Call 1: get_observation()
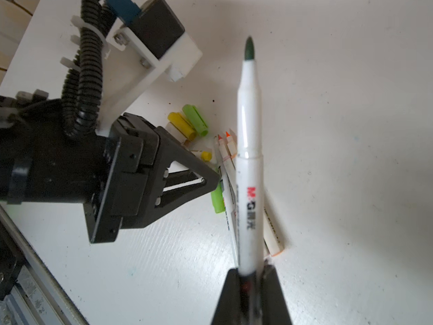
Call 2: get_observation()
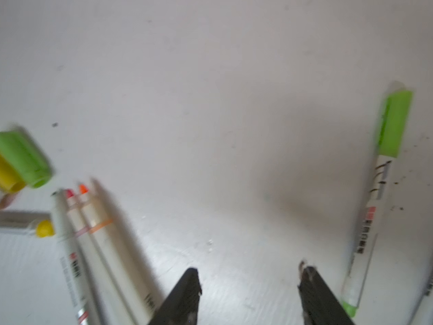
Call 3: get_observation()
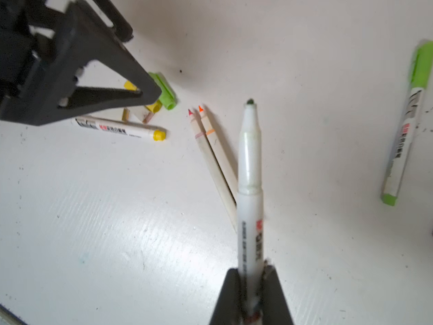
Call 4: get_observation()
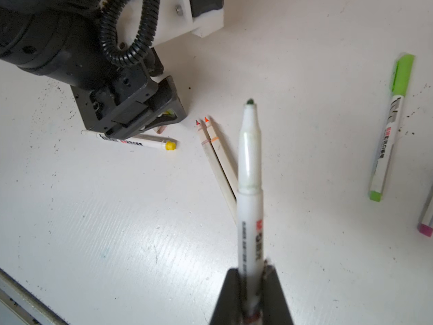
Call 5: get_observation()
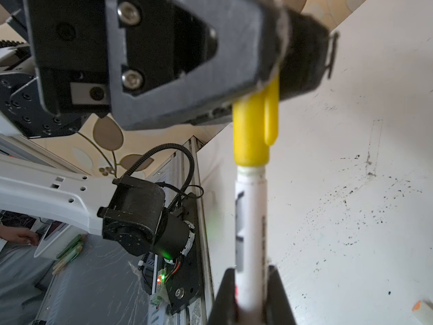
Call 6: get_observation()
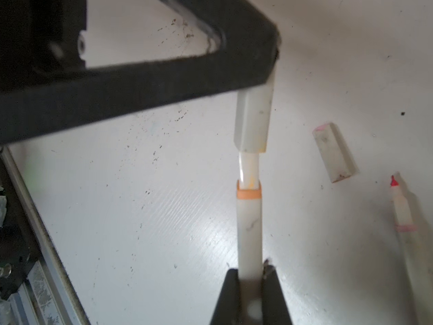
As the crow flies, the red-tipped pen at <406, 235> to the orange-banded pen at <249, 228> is 0.101 metres.
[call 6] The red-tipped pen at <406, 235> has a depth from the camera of 0.115 metres.
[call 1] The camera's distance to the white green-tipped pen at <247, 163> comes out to 0.079 metres.
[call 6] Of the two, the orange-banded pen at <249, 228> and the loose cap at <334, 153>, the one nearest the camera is the orange-banded pen.
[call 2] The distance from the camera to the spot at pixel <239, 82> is 0.156 metres.
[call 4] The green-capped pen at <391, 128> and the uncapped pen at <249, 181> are 0.201 metres apart.
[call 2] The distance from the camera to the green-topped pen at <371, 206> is 0.137 metres.
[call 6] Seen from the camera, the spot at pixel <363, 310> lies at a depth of 0.131 metres.
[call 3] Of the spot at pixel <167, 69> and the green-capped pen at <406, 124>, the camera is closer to the green-capped pen at <406, 124>.
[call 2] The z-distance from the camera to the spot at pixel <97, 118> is 0.173 metres.
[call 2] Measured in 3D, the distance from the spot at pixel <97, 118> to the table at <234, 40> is 0.108 metres.
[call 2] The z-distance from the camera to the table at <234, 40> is 0.156 metres.
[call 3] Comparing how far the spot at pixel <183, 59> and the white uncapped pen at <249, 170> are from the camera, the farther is the spot at pixel <183, 59>.
